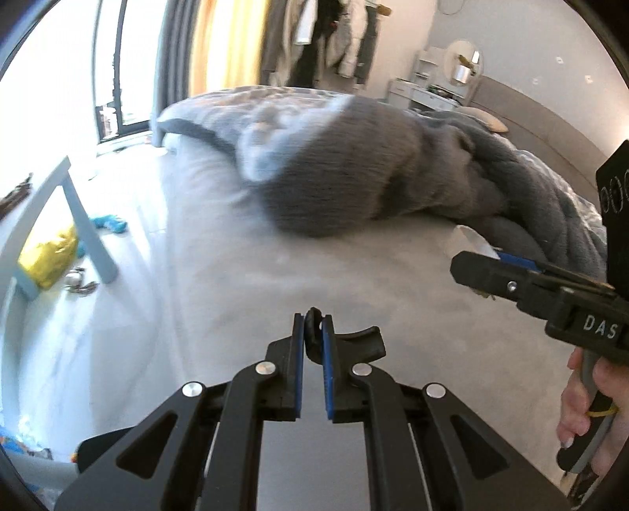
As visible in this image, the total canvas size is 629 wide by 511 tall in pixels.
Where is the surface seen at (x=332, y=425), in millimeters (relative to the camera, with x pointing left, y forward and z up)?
(-12, 122, -100)

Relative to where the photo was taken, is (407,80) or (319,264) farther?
(407,80)

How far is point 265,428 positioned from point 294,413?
8.0 cm

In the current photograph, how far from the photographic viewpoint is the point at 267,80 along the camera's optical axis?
1.28 meters

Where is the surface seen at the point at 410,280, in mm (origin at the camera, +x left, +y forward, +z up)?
(-100, 233, -20)

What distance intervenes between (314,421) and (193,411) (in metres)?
0.09

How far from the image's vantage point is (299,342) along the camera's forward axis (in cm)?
9.5

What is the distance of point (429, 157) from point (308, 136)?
6.19 inches

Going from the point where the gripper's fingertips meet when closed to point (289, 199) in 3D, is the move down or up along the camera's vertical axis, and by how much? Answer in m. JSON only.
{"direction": "up", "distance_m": 0.085}

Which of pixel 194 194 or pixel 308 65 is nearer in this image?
pixel 194 194

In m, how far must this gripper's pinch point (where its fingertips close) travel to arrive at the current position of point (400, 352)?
0.08

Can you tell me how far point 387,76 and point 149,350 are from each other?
8.535 feet

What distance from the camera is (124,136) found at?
1.32m

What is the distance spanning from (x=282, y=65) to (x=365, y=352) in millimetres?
1660

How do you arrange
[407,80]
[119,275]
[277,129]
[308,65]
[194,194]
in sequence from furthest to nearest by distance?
[407,80] → [308,65] → [119,275] → [194,194] → [277,129]

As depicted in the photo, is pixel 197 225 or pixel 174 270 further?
pixel 197 225

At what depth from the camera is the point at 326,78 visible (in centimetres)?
155.4

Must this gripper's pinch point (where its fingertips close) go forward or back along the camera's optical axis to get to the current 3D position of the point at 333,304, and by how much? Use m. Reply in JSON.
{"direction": "forward", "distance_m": 0.059}

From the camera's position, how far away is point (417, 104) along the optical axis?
5.485 feet

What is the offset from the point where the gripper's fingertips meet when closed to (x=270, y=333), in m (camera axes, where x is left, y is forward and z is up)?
(0.030, 0.032, -0.016)

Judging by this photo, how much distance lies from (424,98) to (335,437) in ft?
7.55

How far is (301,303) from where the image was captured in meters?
0.18

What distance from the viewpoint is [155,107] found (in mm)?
1095

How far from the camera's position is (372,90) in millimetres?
1810

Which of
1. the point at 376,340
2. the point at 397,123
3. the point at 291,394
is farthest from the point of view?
the point at 397,123

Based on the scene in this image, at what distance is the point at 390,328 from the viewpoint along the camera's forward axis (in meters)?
0.18

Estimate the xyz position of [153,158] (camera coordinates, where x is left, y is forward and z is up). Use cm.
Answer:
(103.1, 121.0, 66.4)
